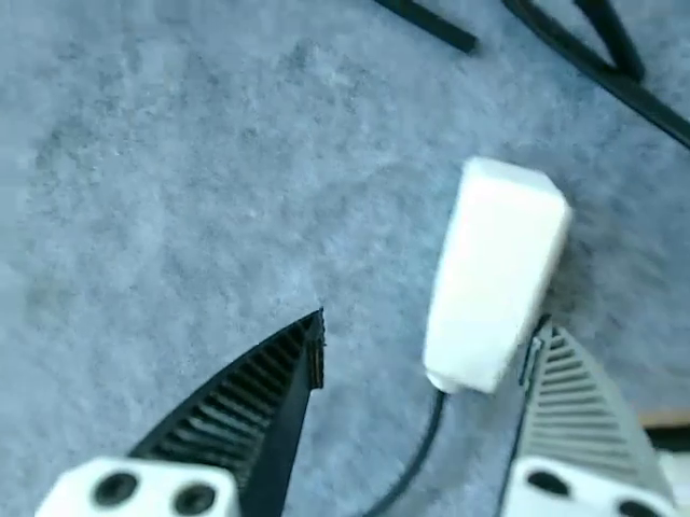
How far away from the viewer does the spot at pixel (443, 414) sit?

150mm.

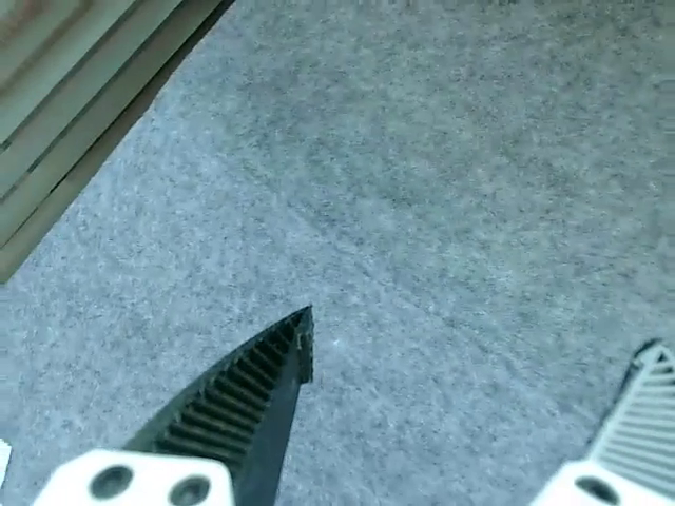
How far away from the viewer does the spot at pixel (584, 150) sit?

222mm.

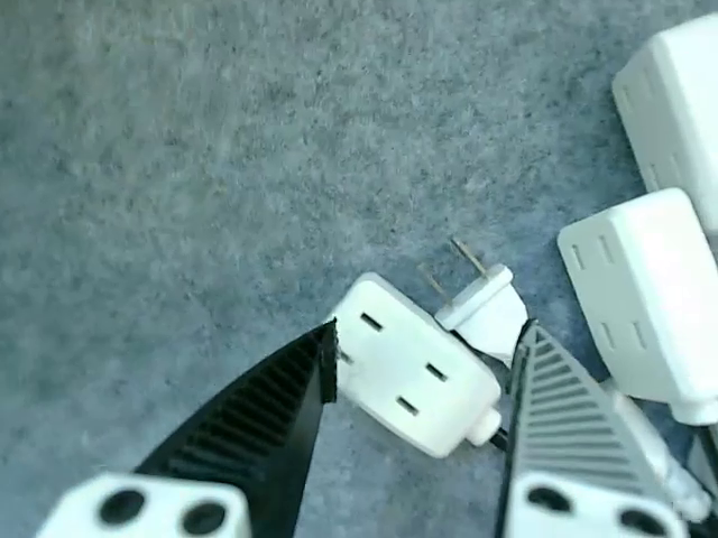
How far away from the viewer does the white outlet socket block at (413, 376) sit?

137mm.

